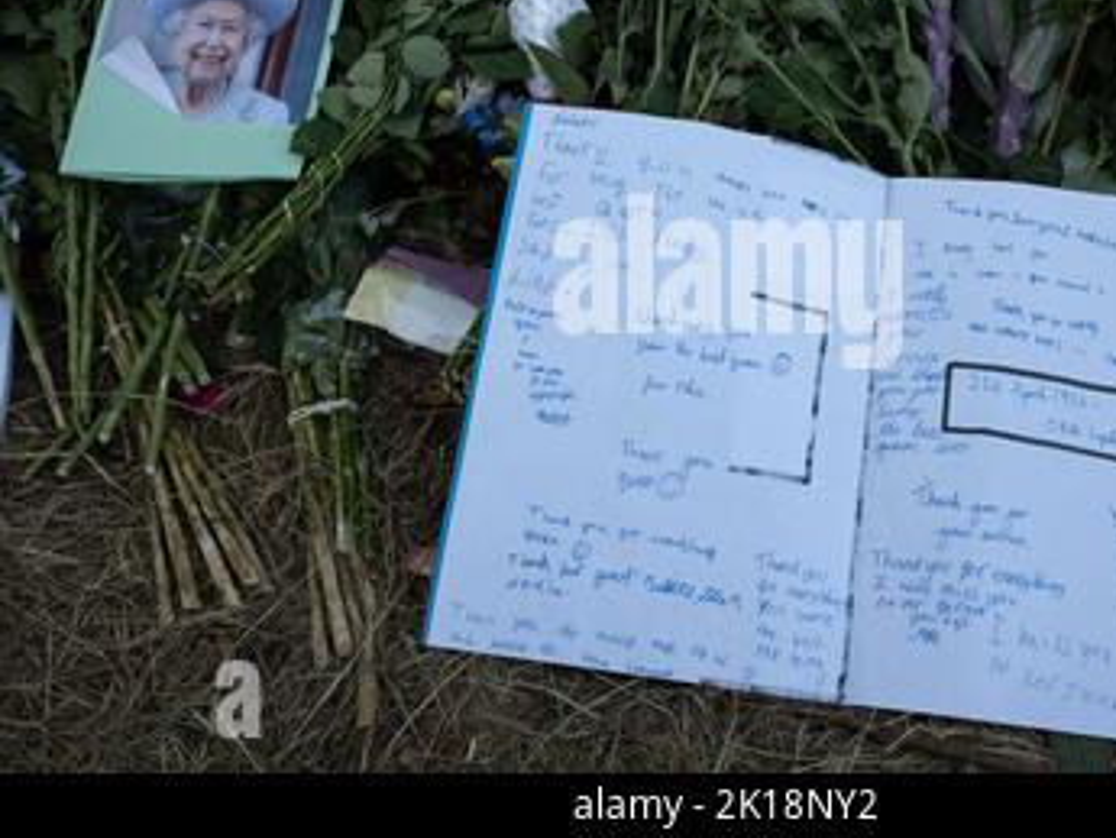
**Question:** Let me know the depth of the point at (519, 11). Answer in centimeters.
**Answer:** roughly 119.0 cm

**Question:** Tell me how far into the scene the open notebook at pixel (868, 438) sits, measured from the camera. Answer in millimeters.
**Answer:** roughly 1139 mm

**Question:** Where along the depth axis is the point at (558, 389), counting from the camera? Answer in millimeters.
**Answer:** roughly 1132 mm

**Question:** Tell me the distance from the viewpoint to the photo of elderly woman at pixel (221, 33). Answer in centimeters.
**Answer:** roughly 124.2 cm

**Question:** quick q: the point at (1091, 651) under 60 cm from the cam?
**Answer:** no

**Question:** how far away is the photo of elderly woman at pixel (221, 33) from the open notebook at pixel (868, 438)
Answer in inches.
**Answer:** roughly 17.5 in

